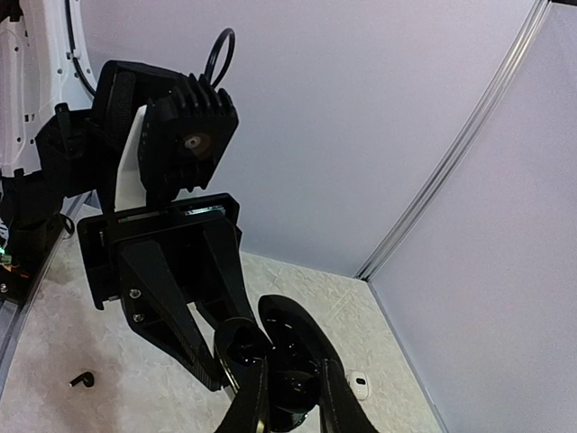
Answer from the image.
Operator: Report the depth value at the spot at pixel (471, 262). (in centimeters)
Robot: About 57.8 centimeters
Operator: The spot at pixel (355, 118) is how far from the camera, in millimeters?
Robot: About 590 millimeters
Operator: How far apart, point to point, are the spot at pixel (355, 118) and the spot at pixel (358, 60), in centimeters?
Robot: About 11.9 centimeters
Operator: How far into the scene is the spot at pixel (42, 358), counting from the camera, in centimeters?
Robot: About 25.5 centimeters
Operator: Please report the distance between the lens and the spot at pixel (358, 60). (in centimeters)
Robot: About 52.1 centimeters
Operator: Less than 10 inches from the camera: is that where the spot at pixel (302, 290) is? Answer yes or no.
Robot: No
